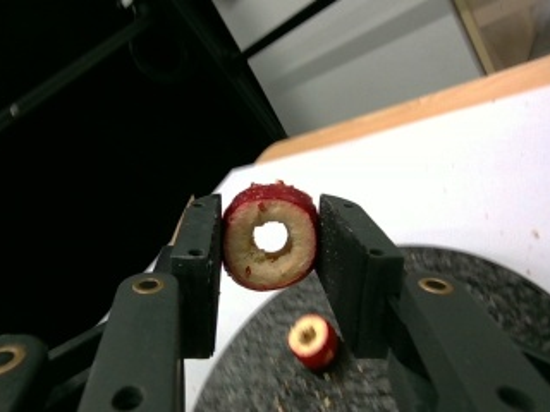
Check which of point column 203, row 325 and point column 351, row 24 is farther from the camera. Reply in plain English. Point column 351, row 24 is further.
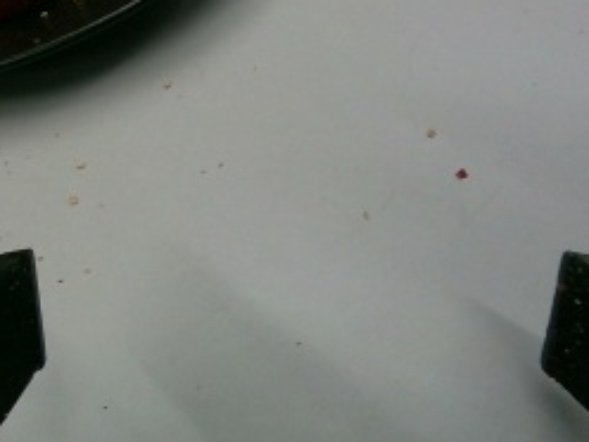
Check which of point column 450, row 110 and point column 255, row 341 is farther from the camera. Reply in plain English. Point column 450, row 110 is further.
